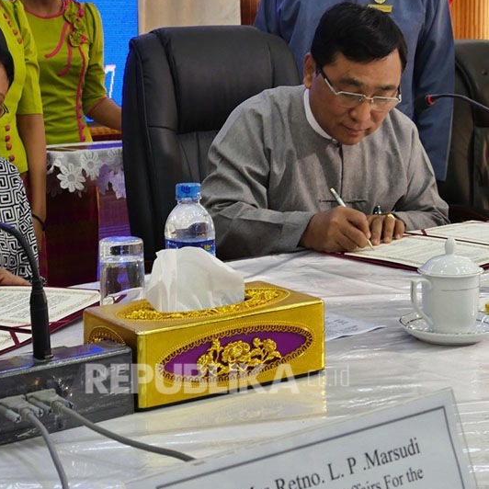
Camera-to-black microphone at pixel x=36, y=281 range (metres)? No need to be exact. 1.6 metres
If I drew a straight line from the gold tissue box at pixel x=212, y=344 to the black microphone at pixel x=36, y=281, how long would it be (metres)? No need to be exact. 0.2 metres
How far is the surface at x=467, y=290 from the cable at pixel x=114, y=436 (metres)? No need to be exact. 0.6 metres
Estimate depth: the surface at x=266, y=385. Use metres. No need to be exact. 1.7 metres
Pick the farther one: the surface at x=467, y=290 or the surface at x=84, y=376. The surface at x=467, y=290
What is the depth value of the gold tissue box (metres)? No need to be exact. 1.6 metres
which is deeper the surface at x=184, y=276 or the cable at pixel x=114, y=436 The surface at x=184, y=276
